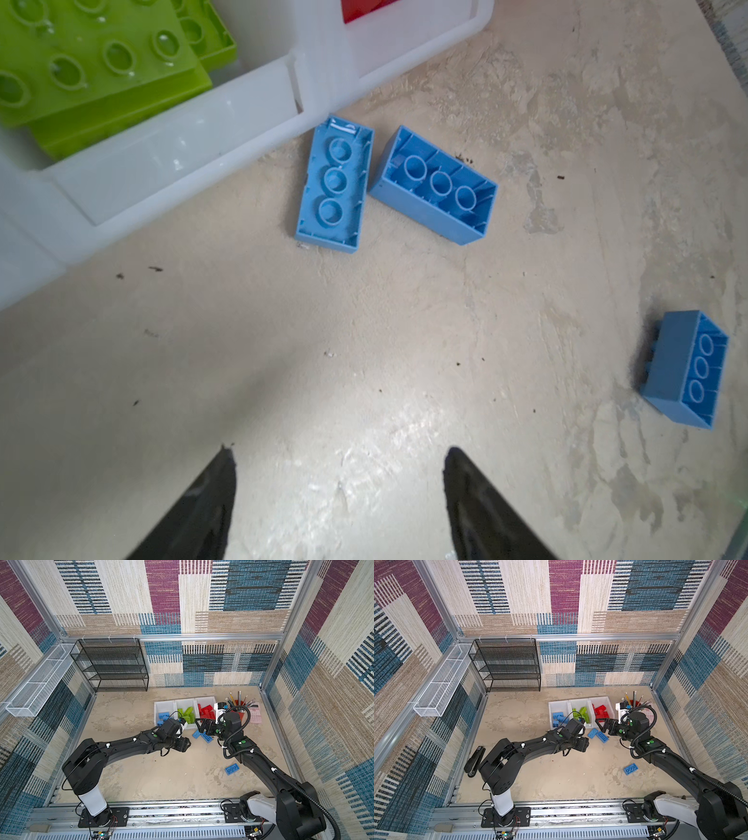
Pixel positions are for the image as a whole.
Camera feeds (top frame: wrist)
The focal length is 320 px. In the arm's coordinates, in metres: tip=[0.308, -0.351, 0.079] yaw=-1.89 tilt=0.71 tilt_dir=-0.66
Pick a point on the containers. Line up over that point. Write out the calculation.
Containers: pixel (176, 150)
Spot straight below the gripper: (300, 418)
Gap right in the image: about -0.054 m
Gap up in the image: about 0.095 m
Image right, in the arm's axes = (cos(yaw), sin(yaw)) = (cos(-1.89), sin(-1.89)) = (-0.314, -0.949)
Image up, in the arm's axes = (-sin(yaw), cos(yaw)) = (0.949, -0.314)
Move = gap right * image right + gap up * image up = -0.054 * (-0.314, -0.949) + 0.095 * (0.949, -0.314) = (0.107, 0.021) m
New position = tip + move = (0.308, -0.351) + (0.107, 0.021) = (0.415, -0.330) m
Distance to move = sqrt(0.107^2 + 0.021^2) = 0.109 m
Already lined up (within 0.02 m)? 0.109 >= 0.02, so no
